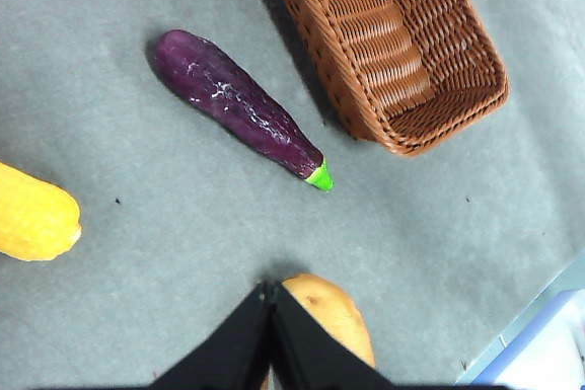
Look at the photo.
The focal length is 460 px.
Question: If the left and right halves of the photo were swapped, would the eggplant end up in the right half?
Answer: yes

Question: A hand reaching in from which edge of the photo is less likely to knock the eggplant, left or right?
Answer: right

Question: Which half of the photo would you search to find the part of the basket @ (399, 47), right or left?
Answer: right

